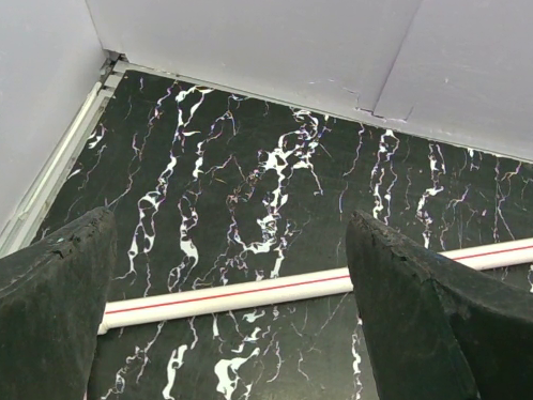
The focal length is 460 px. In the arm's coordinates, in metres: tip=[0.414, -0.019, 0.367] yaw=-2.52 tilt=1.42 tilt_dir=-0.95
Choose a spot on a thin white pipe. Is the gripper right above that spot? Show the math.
Thin white pipe: at (177, 305)
Where the gripper would land: (230, 370)
Gap right in the picture ≈ -0.053 m
Gap up in the picture ≈ 0.058 m
Picture right, in the arm's axes = (cos(yaw), sin(yaw)) = (cos(-2.52), sin(-2.52)) = (-0.813, -0.582)
Picture up, in the arm's axes = (-sin(yaw), cos(yaw)) = (0.582, -0.813)
Move = gap right × picture right + gap up × picture up = -0.053 × (-0.813, -0.582) + 0.058 × (0.582, -0.813) = (0.077, -0.016) m
New position = tip + move = (0.414, -0.019) + (0.077, -0.016) = (0.491, -0.035) m
Length of the move = √(0.077² + (-0.016)²) = 0.079 m
Lined up (within 0.02 m)? 0.079 ≥ 0.02, so no
